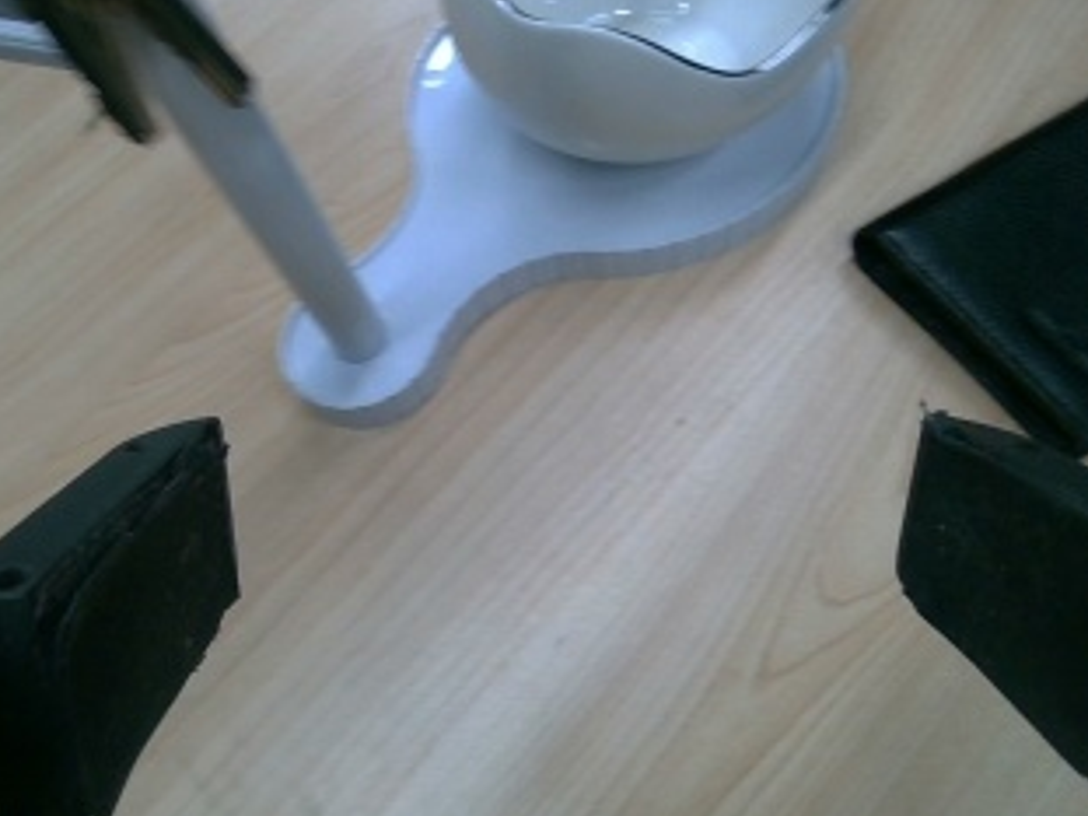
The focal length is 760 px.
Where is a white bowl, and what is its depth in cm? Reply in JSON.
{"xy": [627, 71], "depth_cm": 20.9}
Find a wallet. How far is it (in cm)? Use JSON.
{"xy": [1051, 260], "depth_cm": 23.1}
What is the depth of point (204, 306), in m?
0.301
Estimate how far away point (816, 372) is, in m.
0.246
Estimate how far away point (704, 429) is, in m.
0.244
